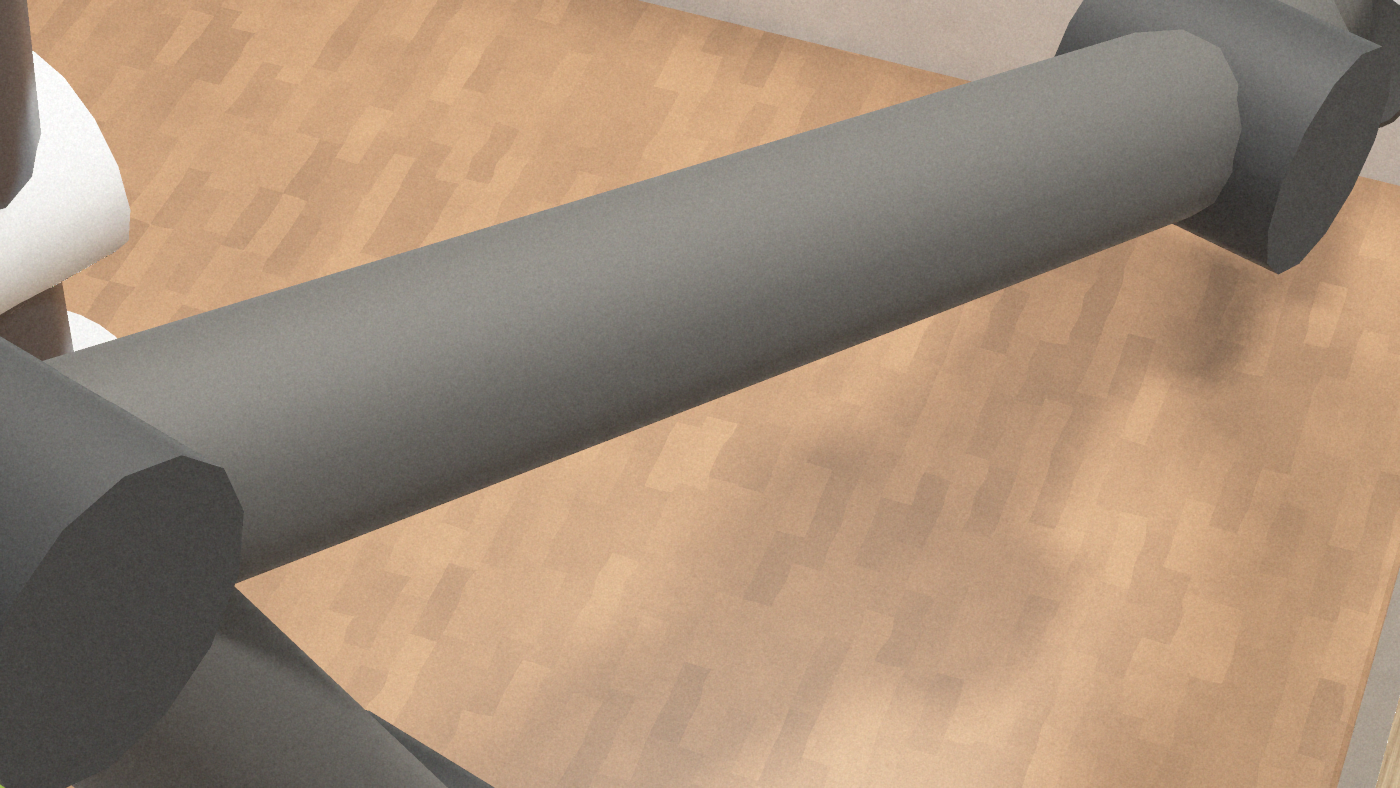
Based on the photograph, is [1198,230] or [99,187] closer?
[1198,230]

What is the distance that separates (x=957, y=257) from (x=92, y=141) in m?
0.35

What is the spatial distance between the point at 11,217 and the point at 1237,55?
1.268 ft

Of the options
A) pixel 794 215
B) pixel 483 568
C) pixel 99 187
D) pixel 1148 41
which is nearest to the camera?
pixel 794 215

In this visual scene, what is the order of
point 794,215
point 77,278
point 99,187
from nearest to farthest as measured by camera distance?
1. point 794,215
2. point 99,187
3. point 77,278

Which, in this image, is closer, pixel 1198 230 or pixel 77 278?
pixel 1198 230

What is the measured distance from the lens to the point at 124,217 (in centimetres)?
108.4

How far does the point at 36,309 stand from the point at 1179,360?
1.344 ft

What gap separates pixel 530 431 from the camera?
2.367 ft

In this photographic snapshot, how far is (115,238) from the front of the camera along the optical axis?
1.09 m

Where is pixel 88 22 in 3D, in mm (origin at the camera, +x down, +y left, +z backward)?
(-148, 244, -1338)

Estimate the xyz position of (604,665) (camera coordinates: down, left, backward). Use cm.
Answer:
(9.0, 3.2, -111.4)

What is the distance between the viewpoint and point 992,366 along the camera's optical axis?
1213 millimetres

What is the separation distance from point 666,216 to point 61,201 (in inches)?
14.02

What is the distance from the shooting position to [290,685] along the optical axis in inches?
28.66

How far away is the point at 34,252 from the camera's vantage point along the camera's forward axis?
41.89 inches

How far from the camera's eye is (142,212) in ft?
4.14

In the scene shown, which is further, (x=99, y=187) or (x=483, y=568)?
(x=483, y=568)

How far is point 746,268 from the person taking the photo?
773mm

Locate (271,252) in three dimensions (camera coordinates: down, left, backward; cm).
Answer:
(-5.3, 16.0, -124.9)

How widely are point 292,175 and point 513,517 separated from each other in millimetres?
196

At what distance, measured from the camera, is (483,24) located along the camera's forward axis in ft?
4.40

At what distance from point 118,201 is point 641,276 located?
0.38 metres
